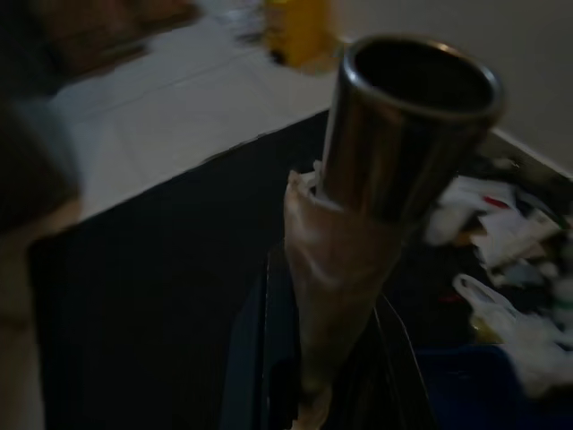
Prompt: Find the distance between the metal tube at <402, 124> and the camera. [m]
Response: approx. 0.051 m

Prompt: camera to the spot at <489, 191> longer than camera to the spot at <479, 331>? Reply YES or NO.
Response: YES

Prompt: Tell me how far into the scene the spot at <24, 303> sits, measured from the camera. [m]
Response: approx. 0.767 m

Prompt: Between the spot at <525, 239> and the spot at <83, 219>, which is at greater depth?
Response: the spot at <83, 219>

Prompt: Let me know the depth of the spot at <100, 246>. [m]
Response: approx. 0.824 m

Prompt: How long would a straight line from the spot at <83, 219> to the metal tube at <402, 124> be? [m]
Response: approx. 0.976 m

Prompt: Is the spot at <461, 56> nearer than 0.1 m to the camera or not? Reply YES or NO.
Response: YES

